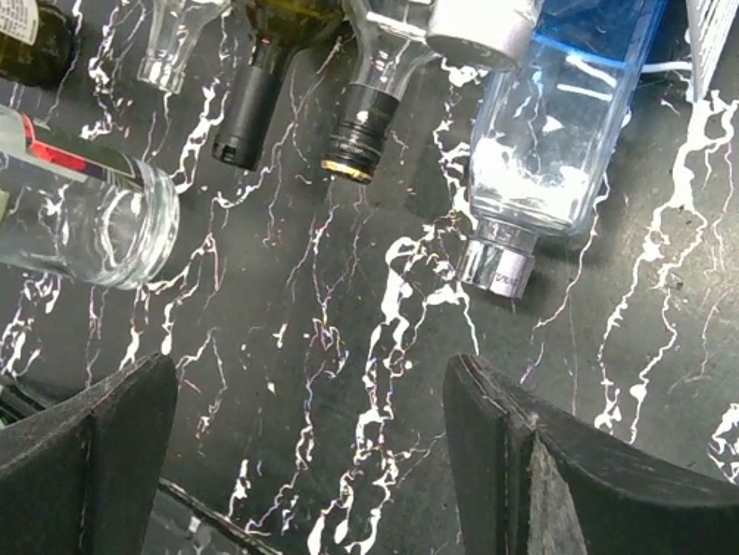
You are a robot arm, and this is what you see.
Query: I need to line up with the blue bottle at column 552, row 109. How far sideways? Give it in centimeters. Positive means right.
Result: 9.8
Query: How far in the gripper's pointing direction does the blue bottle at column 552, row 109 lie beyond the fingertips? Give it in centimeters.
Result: 14.9
